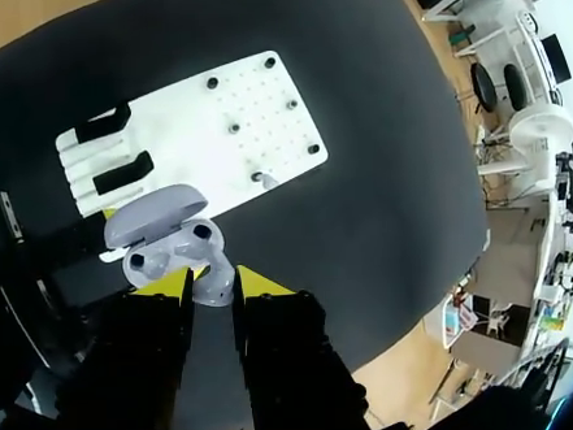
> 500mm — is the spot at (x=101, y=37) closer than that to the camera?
yes
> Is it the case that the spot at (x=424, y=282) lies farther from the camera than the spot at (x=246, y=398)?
yes
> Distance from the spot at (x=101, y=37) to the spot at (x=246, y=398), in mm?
around 530mm
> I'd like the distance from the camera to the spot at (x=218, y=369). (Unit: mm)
around 315mm
